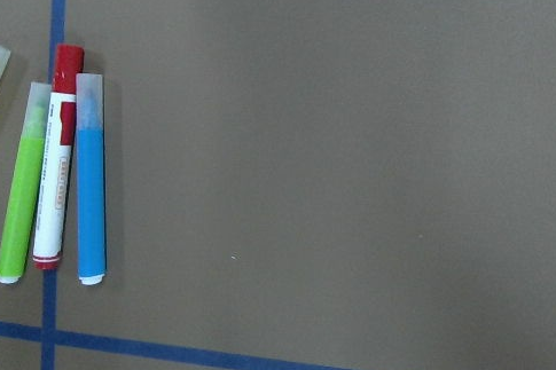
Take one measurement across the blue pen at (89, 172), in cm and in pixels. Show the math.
Real size ≈ 13.3 cm
Edges: (88, 73), (92, 284)
Size in the image = sqrt((92 - 88)^2 + (284 - 73)^2) = 211 px
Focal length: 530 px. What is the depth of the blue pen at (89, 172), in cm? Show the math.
Distance = focal length * real size / size in the image = 530 * 13.3 / 211 = 33.4 cm
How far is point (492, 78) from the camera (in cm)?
30.2
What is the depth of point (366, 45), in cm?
31.4
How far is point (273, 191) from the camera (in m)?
0.324
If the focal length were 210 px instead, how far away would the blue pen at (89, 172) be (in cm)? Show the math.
Distance = focal length * real size / size in the image = 210 * 13.3 / 211 = 13.2 cm
